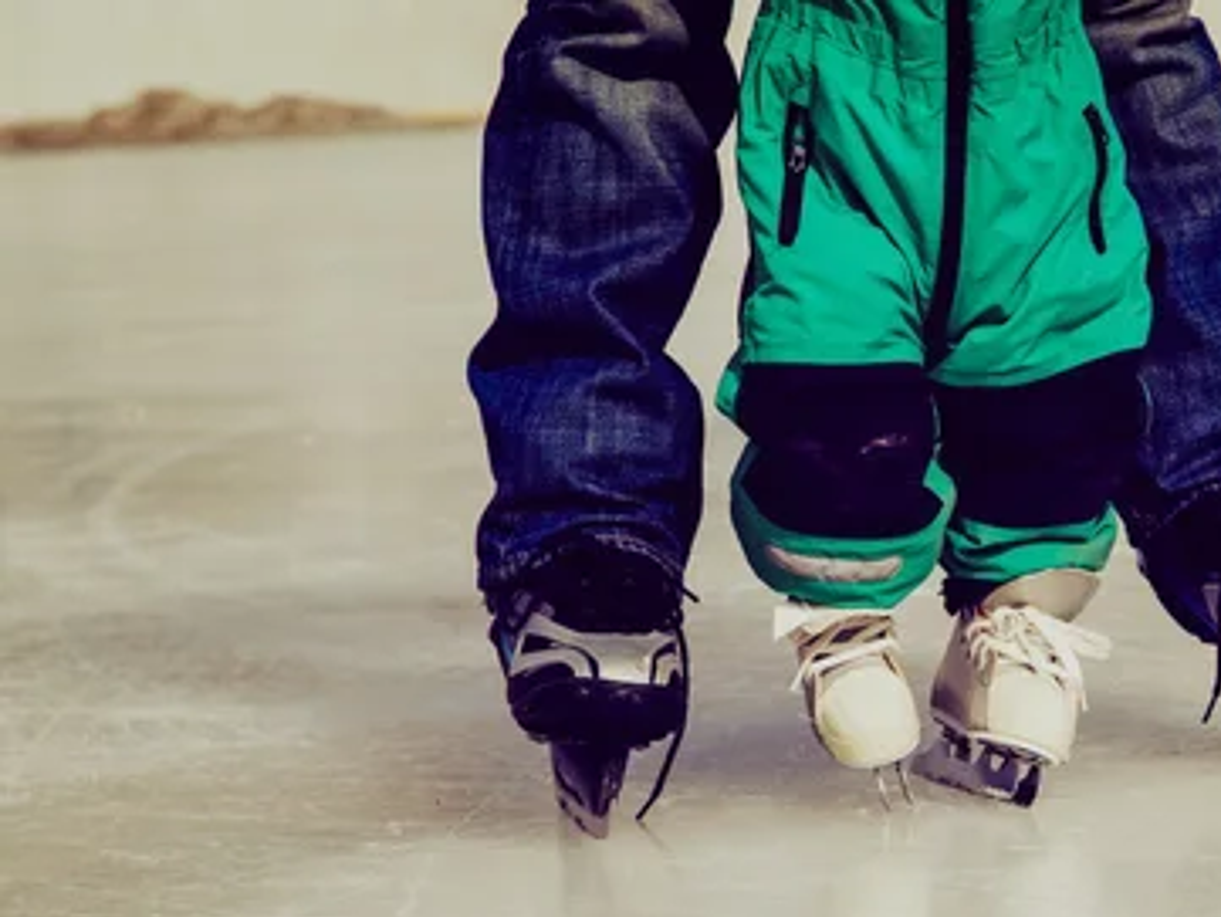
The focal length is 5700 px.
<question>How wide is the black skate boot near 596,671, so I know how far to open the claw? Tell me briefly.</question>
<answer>Maybe 0.13 meters.</answer>
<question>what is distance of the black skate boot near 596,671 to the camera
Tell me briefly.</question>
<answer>4.09 meters.</answer>
